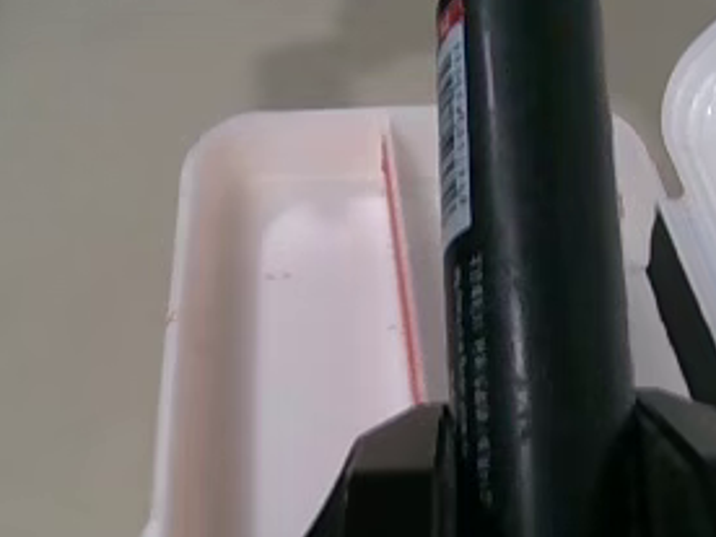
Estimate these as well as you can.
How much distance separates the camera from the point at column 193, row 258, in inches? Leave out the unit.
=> 8.1
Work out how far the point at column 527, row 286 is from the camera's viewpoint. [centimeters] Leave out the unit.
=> 9.5
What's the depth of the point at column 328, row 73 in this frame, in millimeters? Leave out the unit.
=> 274
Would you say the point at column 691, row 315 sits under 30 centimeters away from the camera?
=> yes
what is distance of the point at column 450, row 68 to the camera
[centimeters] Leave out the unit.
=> 11.5
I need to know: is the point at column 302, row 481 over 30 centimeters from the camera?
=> no
